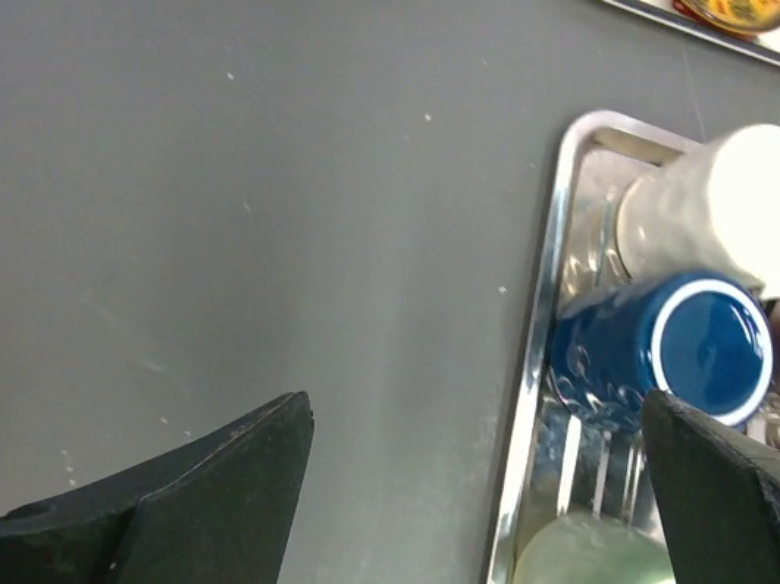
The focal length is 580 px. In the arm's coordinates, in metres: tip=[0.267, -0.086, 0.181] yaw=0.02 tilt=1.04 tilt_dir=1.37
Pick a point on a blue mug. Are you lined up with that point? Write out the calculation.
Blue mug: at (686, 335)
Going straight down, the gripper lands at: (373, 407)
Offset right in the image ~ 0.133 m
Offset up in the image ~ 0.032 m
Image right, in the arm's axes = (cos(yaw), sin(yaw)) = (cos(0.02), sin(0.02)) = (1.000, 0.020)
Image up, in the arm's axes = (-sin(yaw), cos(yaw)) = (-0.020, 1.000)
Move = offset right * image right + offset up * image up = 0.133 * (1.000, 0.020) + 0.032 * (-0.020, 1.000) = (0.132, 0.035) m
Target = tip + move = (0.267, -0.086) + (0.132, 0.035) = (0.399, -0.051) m
Distance to move = sqrt(0.132**2 + 0.035**2) = 0.137 m
Lined up (within 0.02 m)? 0.137 >= 0.02, so no
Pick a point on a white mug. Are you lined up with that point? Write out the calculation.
White mug: at (745, 207)
Going straight down, the gripper lands at: (373, 407)
Offset right in the image ~ 0.168 m
Offset up in the image ~ 0.097 m
Image right, in the arm's axes = (cos(yaw), sin(yaw)) = (cos(0.02), sin(0.02)) = (1.000, 0.020)
Image up, in the arm's axes = (-sin(yaw), cos(yaw)) = (-0.020, 1.000)
Move = offset right * image right + offset up * image up = 0.168 * (1.000, 0.020) + 0.097 * (-0.020, 1.000) = (0.166, 0.100) m
Target = tip + move = (0.267, -0.086) + (0.166, 0.100) = (0.433, 0.014) m
Distance to move = sqrt(0.166**2 + 0.100**2) = 0.194 m
Lined up (within 0.02 m)? 0.194 >= 0.02, so no
